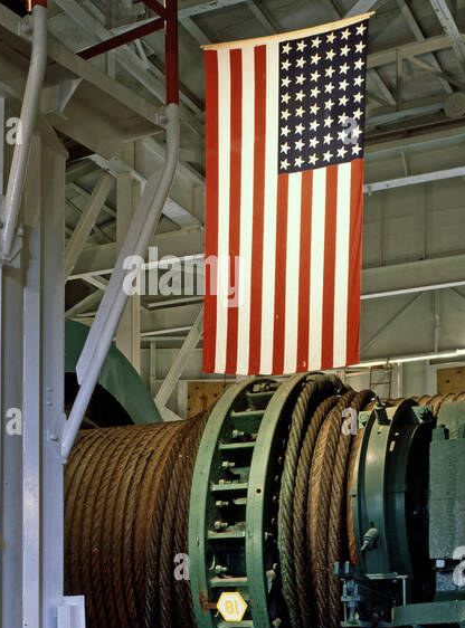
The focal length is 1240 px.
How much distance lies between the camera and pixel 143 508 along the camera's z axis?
9354 mm

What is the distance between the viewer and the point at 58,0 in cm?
1233

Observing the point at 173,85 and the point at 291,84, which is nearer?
the point at 173,85

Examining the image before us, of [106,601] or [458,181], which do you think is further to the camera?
[458,181]

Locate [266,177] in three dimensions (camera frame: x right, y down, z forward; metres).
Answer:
(0.23, -0.94, 8.57)

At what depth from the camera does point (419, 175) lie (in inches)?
628

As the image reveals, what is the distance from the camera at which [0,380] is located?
16.0 feet

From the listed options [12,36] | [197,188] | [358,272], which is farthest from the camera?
[197,188]

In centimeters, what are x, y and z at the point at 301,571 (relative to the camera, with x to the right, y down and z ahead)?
(47, 176, 852)

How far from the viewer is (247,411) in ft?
31.0

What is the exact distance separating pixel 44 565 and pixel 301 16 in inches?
416

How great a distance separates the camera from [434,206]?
1873cm

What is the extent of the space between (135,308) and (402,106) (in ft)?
15.0

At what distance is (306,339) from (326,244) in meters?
0.65

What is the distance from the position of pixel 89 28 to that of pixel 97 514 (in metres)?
5.72

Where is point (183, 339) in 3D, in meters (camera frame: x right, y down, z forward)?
(-0.89, 0.46, 22.74)

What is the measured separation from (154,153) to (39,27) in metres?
10.5

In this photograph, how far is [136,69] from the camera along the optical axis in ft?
46.0

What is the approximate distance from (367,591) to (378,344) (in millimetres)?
12964

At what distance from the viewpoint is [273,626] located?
28.1ft

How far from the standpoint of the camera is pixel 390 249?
747 inches

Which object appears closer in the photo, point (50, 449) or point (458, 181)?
point (50, 449)

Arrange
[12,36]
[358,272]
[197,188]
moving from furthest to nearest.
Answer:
[197,188] > [358,272] > [12,36]
